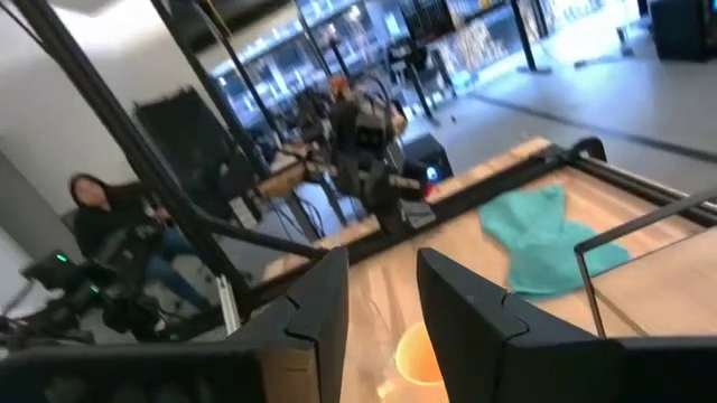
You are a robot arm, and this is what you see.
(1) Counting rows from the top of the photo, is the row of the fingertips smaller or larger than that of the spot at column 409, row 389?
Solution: smaller
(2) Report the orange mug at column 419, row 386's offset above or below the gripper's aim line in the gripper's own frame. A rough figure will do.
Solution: 9 inches down
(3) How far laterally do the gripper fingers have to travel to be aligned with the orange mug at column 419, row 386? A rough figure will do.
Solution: 2 inches to the right
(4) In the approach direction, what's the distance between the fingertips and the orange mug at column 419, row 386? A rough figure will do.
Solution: 7 inches
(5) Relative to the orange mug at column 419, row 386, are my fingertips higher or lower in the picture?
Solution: higher
